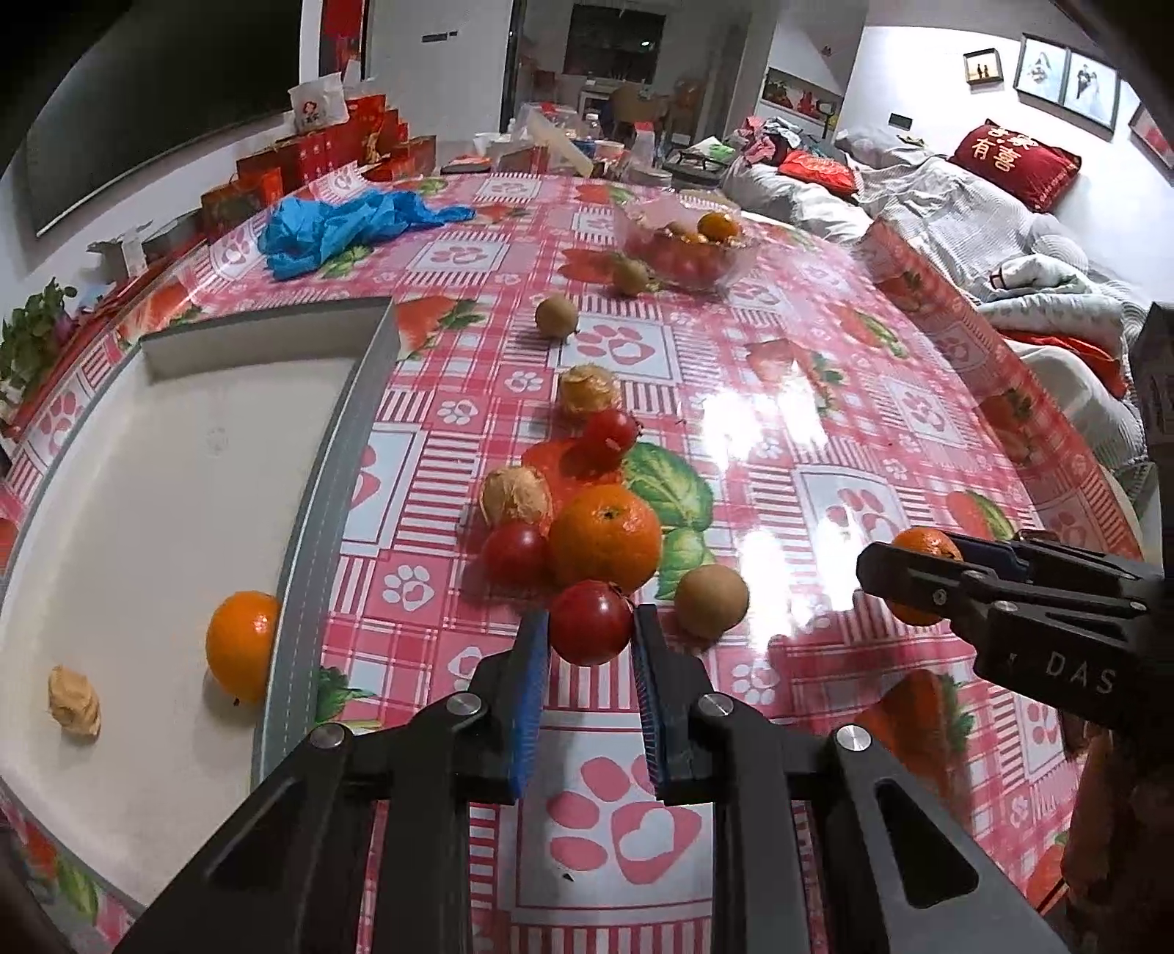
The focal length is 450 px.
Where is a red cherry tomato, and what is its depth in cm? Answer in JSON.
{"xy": [609, 435], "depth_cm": 18.9}
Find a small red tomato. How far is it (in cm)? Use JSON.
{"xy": [588, 614], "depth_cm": 11.5}
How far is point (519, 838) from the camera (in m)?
0.108
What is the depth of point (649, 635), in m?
0.105
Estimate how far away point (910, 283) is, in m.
0.430
